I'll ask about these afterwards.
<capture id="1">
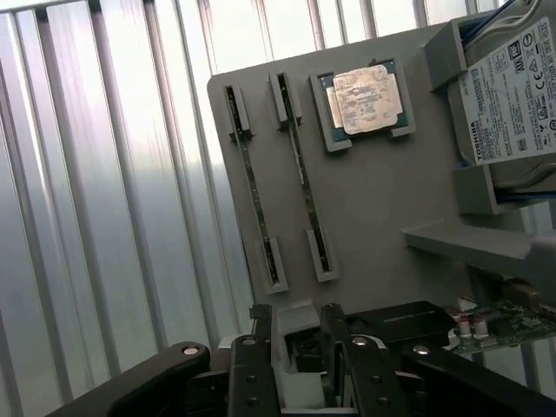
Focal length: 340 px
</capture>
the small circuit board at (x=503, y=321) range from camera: 19 cm
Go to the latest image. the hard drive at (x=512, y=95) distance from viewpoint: 18 cm
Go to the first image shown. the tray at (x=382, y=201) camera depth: 25 cm
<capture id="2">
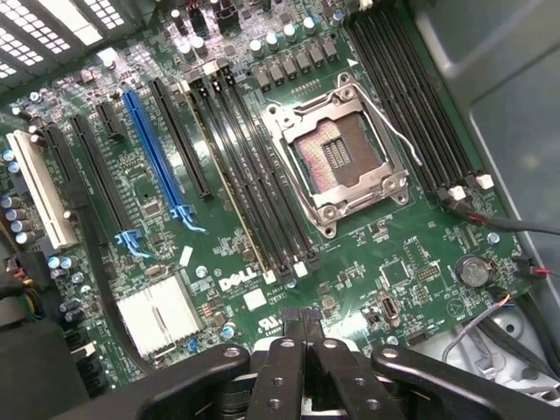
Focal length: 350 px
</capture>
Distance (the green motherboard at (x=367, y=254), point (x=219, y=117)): 14 cm
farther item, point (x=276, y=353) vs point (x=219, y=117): Point (x=219, y=117)
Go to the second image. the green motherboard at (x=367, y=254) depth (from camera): 24 cm
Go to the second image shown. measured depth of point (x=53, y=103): 25 cm
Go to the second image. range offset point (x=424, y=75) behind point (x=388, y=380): 15 cm
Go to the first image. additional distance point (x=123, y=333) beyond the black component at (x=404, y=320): 6 cm
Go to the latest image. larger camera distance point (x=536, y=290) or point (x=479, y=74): Point (x=536, y=290)
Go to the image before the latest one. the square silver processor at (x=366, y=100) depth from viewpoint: 23 cm
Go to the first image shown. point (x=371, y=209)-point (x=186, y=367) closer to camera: Point (x=186, y=367)
